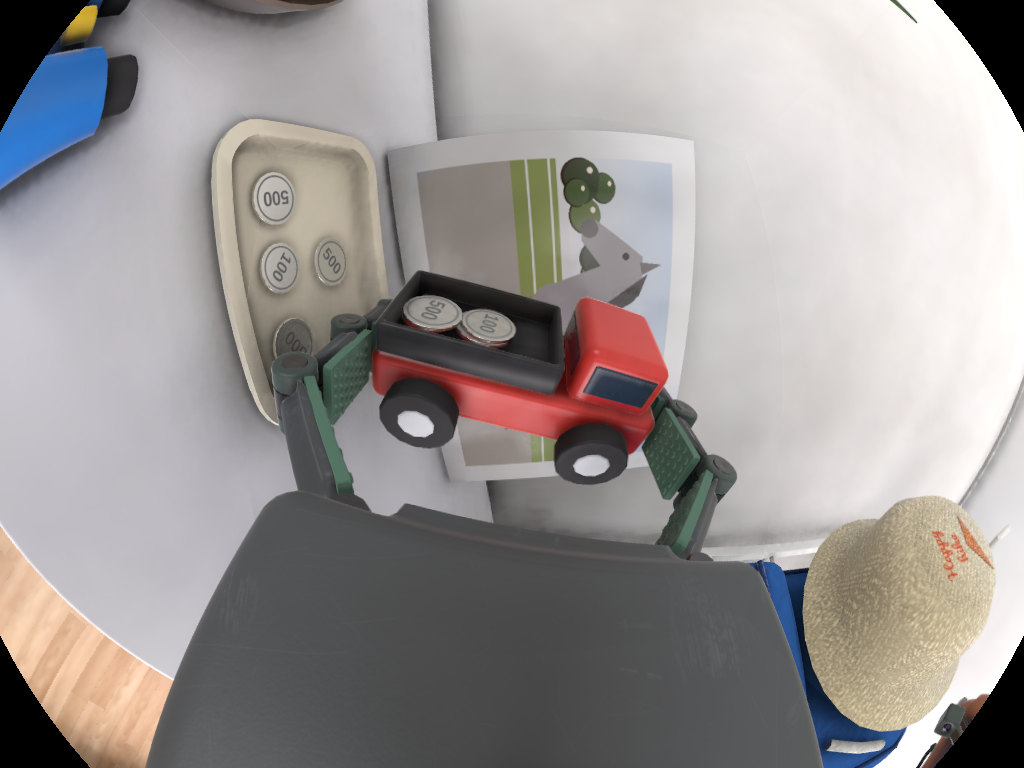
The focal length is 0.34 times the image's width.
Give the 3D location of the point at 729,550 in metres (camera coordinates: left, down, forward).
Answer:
(-0.339, 0.259, 0.417)

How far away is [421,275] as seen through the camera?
15.4 centimetres

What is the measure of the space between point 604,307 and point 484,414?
71 mm

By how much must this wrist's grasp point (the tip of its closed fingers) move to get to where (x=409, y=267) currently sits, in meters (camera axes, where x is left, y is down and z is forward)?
(0.078, -0.073, 0.063)

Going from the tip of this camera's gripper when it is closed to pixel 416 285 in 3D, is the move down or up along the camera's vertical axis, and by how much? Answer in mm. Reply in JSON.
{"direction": "up", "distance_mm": 34}

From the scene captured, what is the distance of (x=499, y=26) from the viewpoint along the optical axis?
201 millimetres

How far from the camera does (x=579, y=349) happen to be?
132 millimetres

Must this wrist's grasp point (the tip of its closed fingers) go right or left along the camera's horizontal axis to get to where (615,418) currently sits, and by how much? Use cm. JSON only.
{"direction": "right", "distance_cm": 3.9}

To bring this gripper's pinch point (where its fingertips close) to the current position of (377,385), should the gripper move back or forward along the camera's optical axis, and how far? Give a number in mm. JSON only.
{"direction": "back", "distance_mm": 33}

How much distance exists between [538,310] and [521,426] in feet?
0.19

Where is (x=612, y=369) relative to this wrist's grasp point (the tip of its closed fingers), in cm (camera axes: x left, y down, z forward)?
(-3.3, 0.7, -4.7)

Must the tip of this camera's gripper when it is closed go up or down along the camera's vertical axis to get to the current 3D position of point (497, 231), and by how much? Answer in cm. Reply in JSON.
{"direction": "up", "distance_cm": 9.3}

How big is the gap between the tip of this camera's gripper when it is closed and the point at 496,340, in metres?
0.03

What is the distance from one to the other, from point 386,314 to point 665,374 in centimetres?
10.9

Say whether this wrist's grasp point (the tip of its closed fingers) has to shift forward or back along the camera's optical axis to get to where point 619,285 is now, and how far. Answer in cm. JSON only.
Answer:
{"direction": "forward", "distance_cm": 7.0}

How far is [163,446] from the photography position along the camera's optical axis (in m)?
0.08

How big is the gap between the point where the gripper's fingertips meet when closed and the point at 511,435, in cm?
14.9

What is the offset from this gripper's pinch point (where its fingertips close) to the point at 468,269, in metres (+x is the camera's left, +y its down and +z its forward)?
(0.035, -0.070, 0.065)

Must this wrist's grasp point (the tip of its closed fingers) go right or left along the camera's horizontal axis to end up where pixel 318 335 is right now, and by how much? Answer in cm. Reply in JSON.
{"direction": "left", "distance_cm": 10.4}

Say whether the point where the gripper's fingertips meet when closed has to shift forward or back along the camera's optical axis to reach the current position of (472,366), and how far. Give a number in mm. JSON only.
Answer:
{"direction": "back", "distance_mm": 43}
